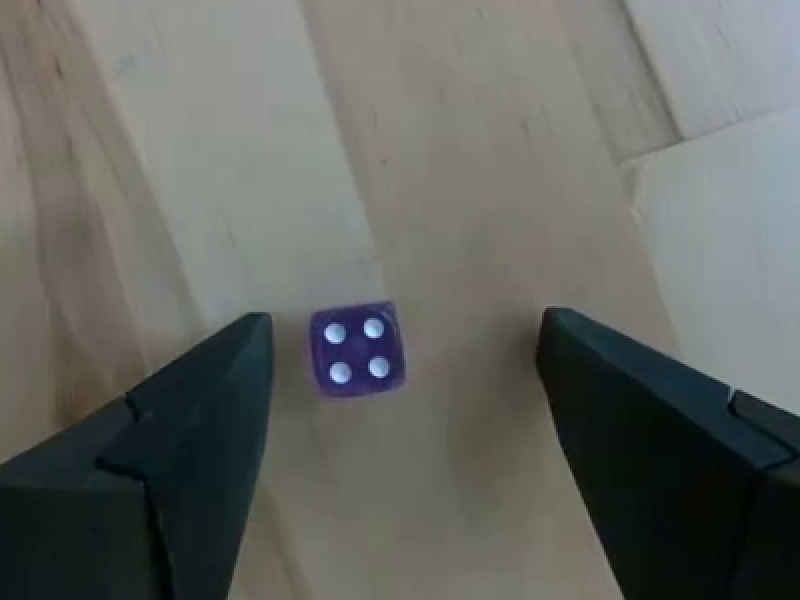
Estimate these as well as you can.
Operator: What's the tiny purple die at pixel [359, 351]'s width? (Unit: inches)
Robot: 0.5
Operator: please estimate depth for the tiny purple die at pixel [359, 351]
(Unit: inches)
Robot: 3.8
